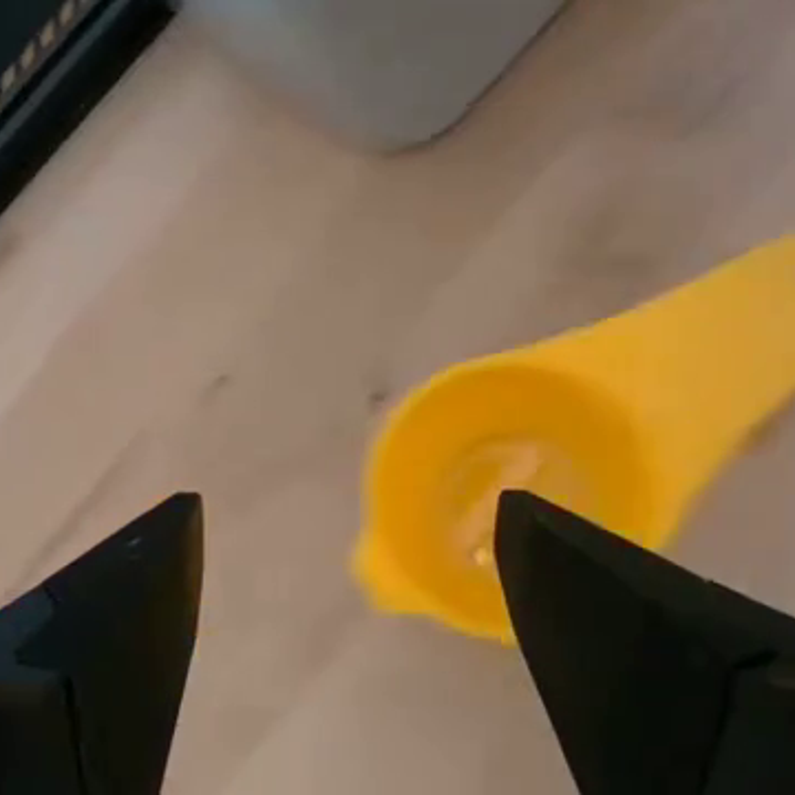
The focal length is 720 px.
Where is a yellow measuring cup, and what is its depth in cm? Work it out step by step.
Position in the image: (601, 418)
Opposite edges: (564, 334), (681, 516)
Span in the image = √((681 − 564)² + (516 − 334)²) = 216 px
Real span ≈ 4.6 cm
Depth = focal length × real span ÷ span in the image = 720 × 4.6 ÷ 216 = 15.3 cm
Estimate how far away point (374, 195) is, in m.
0.23
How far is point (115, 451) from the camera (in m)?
0.23
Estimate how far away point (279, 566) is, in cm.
20.5
